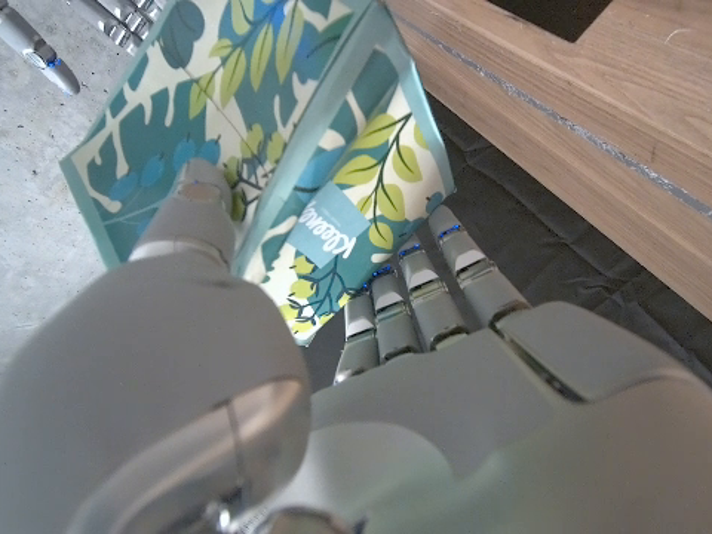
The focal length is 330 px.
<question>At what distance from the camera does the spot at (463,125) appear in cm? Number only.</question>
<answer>77.2</answer>
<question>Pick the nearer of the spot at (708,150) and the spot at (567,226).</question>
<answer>spot at (708,150)</answer>
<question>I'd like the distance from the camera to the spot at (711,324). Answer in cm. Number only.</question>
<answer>42.3</answer>
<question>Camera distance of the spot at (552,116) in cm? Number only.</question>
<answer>39.2</answer>
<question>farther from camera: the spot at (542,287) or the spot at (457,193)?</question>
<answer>spot at (457,193)</answer>
